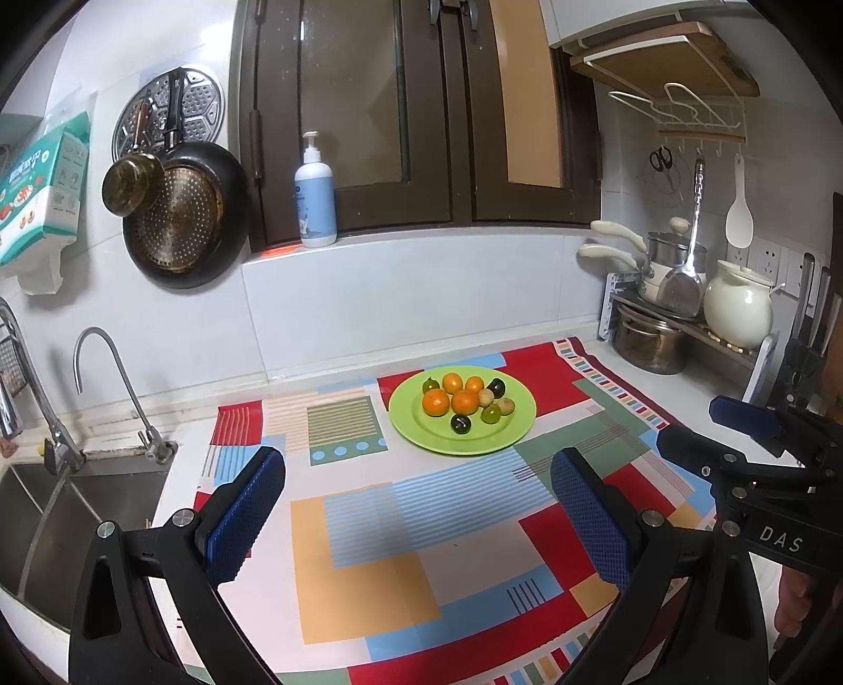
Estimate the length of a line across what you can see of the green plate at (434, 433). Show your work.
Physical size ≈ 21.5 cm
Edges: (389, 411), (536, 411)
Size in the image = 536 - 389 = 147 px
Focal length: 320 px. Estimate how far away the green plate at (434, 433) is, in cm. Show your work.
Distance = focal length × physical size / size in the image = 320 × 21.5 / 147 = 46.8 cm
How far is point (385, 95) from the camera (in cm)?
43.0
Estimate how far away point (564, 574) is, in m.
0.236
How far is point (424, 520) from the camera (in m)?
0.316
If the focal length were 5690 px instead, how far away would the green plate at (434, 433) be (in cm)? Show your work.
Distance = focal length × physical size / size in the image = 5690 × 21.5 / 147 = 832.2 cm
